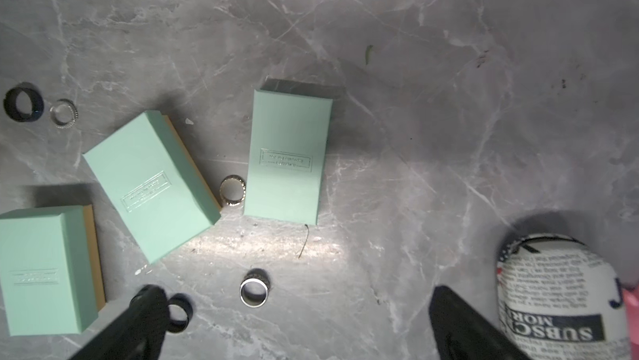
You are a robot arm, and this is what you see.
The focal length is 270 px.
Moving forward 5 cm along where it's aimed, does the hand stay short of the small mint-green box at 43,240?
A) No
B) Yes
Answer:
B
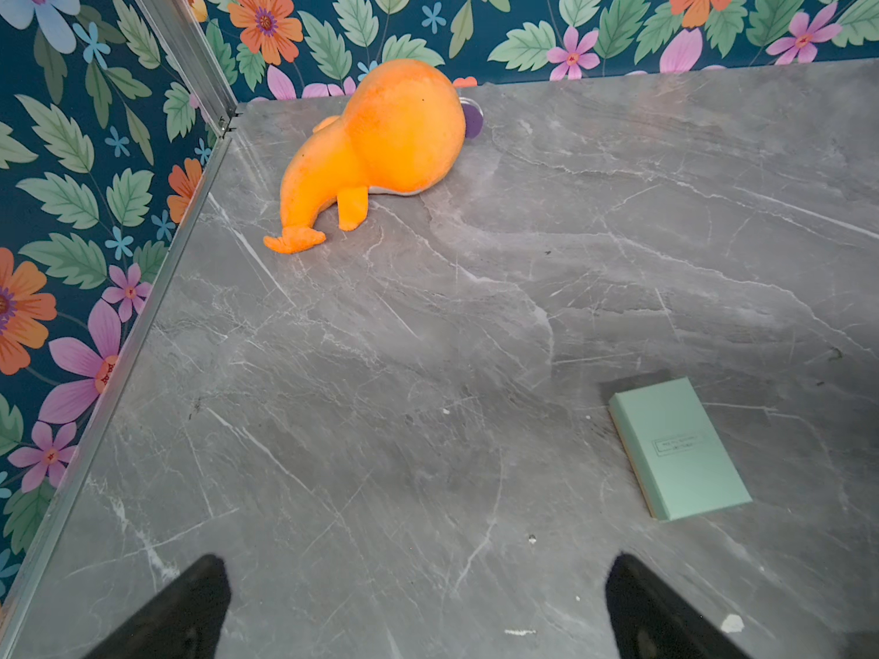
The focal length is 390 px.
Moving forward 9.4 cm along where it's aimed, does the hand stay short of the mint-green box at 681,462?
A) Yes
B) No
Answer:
A
